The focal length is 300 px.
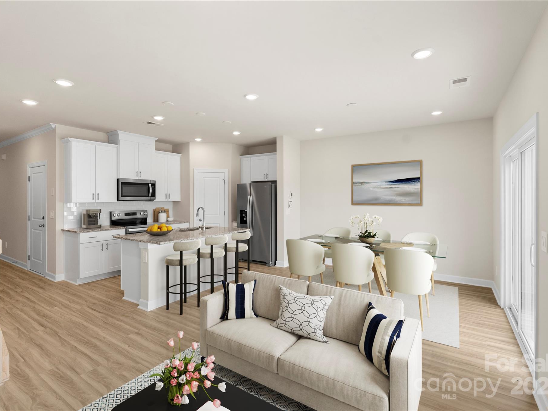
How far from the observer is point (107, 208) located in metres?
5.70

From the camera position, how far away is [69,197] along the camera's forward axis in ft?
16.5

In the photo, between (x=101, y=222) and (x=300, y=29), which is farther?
(x=101, y=222)

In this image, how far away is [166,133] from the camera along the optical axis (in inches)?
224

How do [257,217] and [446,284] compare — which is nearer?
[446,284]

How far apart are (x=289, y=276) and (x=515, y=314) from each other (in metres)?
3.08

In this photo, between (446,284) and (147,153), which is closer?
(446,284)

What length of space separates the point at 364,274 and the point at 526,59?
2.51 metres

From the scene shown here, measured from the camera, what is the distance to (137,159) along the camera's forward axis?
19.2ft

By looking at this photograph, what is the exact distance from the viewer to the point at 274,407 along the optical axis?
5.00 feet

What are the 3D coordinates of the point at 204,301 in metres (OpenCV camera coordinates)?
(-0.58, 0.79, 2.46)

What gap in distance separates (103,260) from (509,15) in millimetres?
5980

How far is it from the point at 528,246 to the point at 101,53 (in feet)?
13.8

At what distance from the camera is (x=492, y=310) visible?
12.1 ft

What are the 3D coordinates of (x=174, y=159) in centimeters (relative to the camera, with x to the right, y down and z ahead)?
(-222, -102, 666)

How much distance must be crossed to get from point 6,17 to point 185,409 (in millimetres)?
2717

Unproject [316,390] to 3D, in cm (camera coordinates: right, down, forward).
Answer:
(26, 113, 183)

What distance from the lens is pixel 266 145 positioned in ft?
22.7

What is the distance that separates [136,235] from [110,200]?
5.39 feet

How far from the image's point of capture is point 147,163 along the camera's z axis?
19.9 feet

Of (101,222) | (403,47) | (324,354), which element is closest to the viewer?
(324,354)

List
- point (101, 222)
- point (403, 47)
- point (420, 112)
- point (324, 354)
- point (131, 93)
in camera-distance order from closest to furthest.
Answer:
point (324, 354), point (403, 47), point (131, 93), point (420, 112), point (101, 222)

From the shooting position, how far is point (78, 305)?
3.94m
